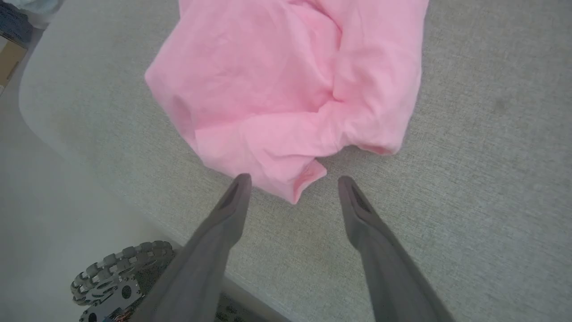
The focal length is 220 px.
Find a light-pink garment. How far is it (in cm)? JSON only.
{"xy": [283, 77], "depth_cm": 13.9}
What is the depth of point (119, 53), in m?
0.26
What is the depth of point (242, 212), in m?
0.09
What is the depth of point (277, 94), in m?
0.14
